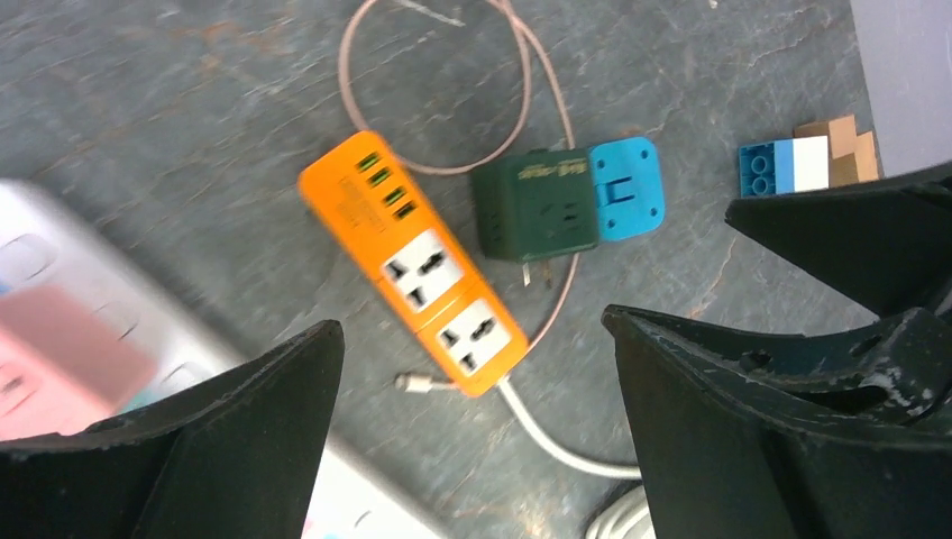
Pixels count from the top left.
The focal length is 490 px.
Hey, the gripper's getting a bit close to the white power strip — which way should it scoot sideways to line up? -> left
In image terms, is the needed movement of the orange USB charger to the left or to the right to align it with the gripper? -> right
